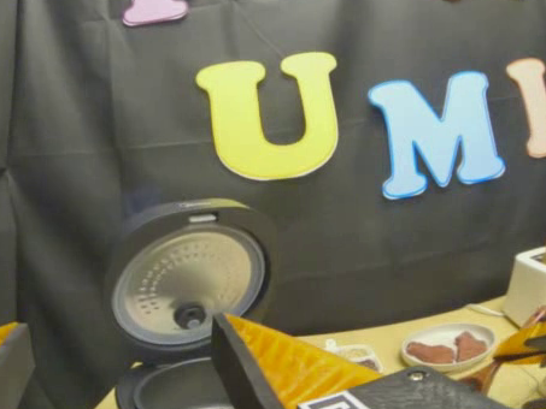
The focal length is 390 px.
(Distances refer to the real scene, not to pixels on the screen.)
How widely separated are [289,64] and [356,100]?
19.6 cm

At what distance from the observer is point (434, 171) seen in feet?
3.052

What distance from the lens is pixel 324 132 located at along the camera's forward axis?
91.2 centimetres

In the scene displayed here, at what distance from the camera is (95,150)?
0.894 m

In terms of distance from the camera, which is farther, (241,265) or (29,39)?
(29,39)

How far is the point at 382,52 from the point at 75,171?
2.891ft

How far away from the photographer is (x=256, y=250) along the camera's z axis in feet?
1.762

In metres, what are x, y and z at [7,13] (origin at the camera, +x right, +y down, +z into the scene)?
(-0.769, -0.654, 0.817)

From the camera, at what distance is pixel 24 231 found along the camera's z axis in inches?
34.08

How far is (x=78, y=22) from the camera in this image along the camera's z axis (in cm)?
89.4

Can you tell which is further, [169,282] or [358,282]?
[358,282]

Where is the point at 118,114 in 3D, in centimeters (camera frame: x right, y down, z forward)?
(-39.1, -26.0, 90.1)

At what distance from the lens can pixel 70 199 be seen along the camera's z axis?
882 millimetres

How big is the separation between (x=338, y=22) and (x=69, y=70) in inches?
30.20

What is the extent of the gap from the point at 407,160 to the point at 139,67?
2.474ft

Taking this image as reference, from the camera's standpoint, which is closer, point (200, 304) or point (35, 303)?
point (200, 304)

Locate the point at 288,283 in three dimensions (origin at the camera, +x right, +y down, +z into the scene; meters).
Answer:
(0.049, 0.219, 0.942)

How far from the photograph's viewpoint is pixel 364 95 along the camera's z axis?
0.921 metres

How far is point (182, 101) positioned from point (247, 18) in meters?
0.318

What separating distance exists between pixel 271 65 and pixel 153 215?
643 mm

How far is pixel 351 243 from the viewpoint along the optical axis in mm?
943
